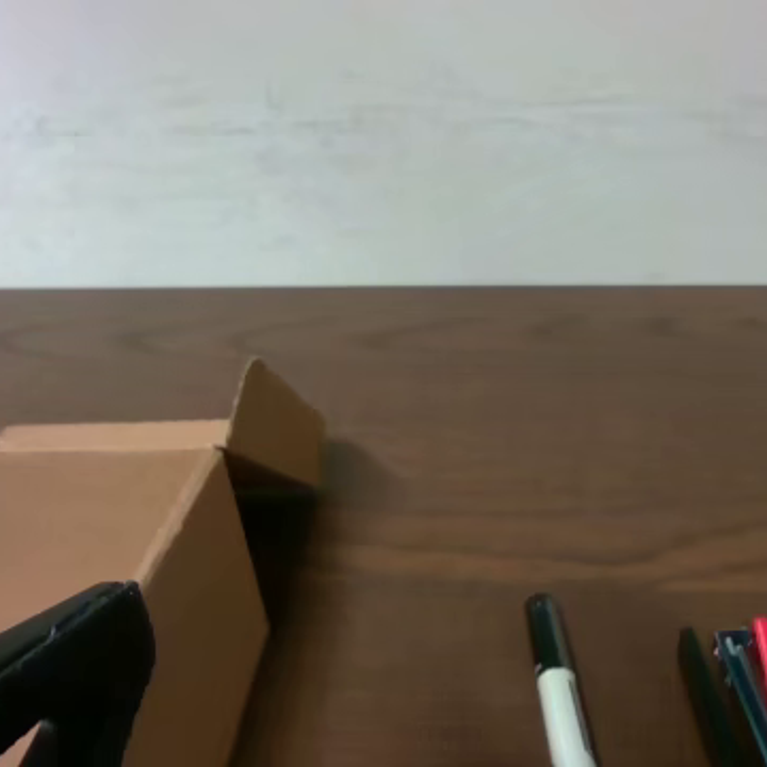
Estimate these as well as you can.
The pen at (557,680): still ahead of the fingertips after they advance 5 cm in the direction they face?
yep
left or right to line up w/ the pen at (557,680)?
right
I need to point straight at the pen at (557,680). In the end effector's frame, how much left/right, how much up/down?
3.0 cm right, 14.4 cm down
